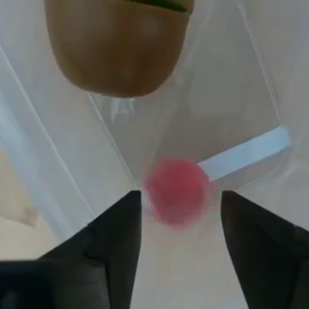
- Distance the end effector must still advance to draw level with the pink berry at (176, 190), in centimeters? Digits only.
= 3.1
